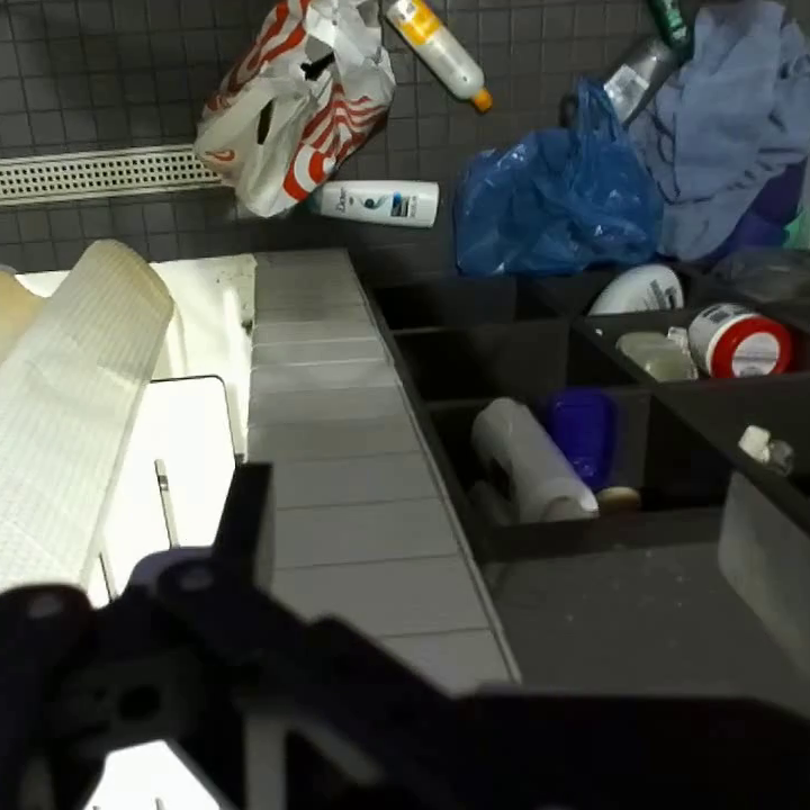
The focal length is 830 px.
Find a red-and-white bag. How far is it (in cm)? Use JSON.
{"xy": [286, 122], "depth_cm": 100.1}
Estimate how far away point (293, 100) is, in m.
0.97
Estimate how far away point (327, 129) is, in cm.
115.8
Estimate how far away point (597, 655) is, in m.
0.57
